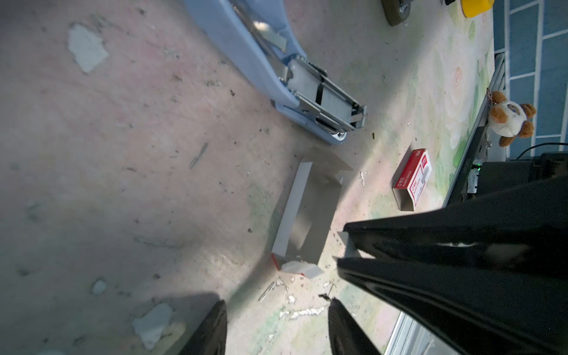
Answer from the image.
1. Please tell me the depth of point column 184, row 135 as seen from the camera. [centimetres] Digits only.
8.1
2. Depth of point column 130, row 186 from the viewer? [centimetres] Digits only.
7.2
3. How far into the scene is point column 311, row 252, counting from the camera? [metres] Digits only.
0.123
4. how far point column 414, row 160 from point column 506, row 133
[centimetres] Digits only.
33.7
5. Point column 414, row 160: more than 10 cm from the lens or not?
yep
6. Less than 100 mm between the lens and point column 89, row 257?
yep
